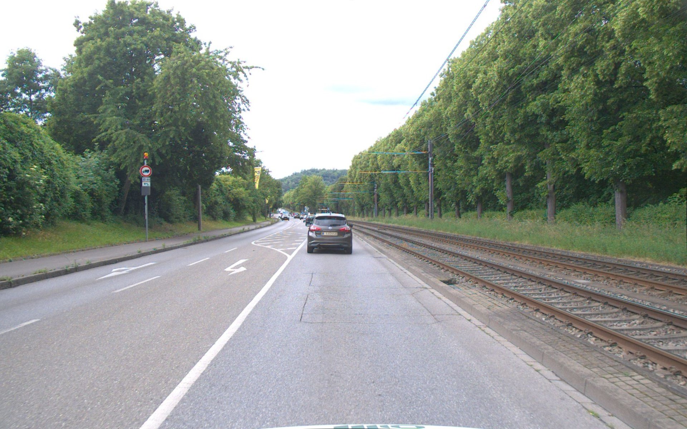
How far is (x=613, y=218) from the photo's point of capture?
91.6 feet

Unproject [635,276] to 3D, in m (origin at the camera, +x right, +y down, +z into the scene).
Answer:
(7.53, 1.65, 15.20)

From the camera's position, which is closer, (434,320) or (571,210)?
(434,320)

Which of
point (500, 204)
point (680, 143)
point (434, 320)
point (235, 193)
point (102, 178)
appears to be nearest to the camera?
point (434, 320)

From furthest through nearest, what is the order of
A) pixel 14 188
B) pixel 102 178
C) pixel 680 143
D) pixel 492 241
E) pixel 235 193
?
pixel 235 193 > pixel 102 178 > pixel 492 241 > pixel 680 143 > pixel 14 188

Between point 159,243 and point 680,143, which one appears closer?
point 680,143

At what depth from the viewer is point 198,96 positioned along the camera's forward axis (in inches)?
1285

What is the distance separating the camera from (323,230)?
2162 centimetres

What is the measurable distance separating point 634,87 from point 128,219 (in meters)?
29.3

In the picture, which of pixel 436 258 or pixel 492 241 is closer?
pixel 436 258

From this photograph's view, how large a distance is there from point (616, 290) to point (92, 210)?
27.9m

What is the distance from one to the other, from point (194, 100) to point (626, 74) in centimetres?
2234

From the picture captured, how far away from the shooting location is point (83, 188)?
96.6 feet

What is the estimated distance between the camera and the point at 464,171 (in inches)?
2015

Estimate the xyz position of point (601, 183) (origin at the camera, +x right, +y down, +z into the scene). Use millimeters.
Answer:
(14072, -1443, 32206)

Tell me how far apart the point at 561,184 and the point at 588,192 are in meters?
1.90

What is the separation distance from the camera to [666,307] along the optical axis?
9912 millimetres

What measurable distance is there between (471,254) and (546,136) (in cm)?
1433

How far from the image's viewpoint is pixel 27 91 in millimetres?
45715

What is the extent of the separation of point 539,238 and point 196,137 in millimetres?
23988

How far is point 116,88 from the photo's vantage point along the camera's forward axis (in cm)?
3881

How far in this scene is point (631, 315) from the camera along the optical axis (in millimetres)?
9614

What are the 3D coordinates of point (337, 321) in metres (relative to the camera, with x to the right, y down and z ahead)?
(-0.17, 1.50, 8.18)
